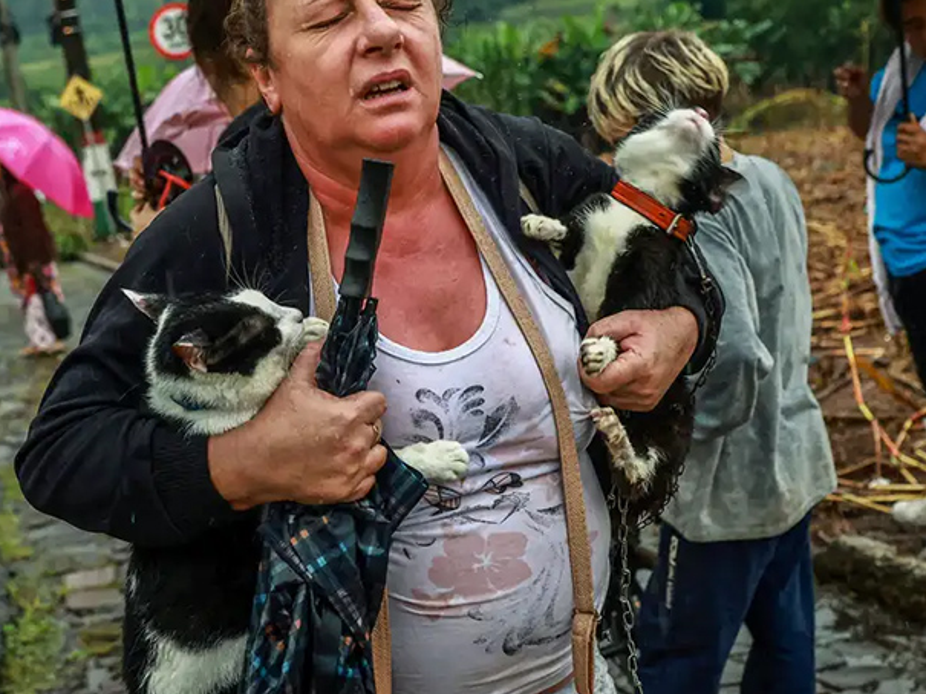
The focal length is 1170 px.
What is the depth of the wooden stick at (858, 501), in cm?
546.9
